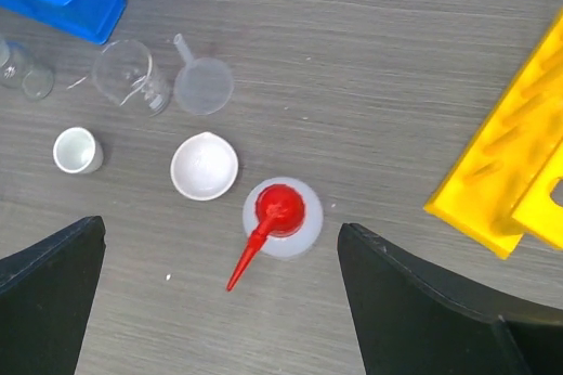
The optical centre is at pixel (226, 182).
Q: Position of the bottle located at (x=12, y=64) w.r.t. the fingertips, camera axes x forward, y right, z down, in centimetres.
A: [27.2, -21.2, -13.6]
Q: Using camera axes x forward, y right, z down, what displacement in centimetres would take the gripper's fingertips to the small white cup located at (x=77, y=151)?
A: [28.6, -15.1, -5.0]
